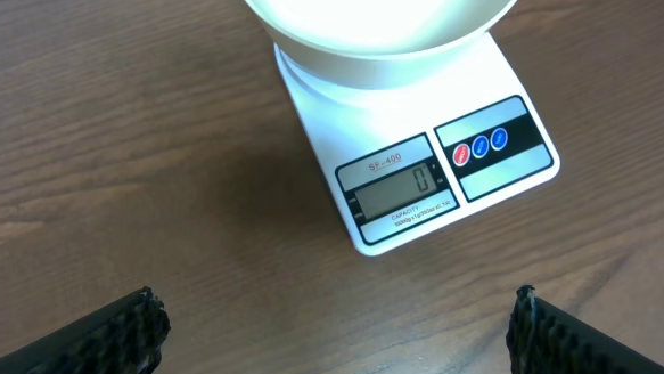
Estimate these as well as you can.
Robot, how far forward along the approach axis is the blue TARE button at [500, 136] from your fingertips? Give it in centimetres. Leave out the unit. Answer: 16.9
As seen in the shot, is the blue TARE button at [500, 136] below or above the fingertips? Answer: Above
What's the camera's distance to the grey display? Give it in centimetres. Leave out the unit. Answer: 24.3
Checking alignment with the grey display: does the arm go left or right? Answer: right
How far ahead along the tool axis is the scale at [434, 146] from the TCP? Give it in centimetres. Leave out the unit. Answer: 16.4
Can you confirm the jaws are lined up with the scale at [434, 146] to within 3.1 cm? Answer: Nope
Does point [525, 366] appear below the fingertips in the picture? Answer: Yep
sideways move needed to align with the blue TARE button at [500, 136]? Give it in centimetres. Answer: right: 10.9
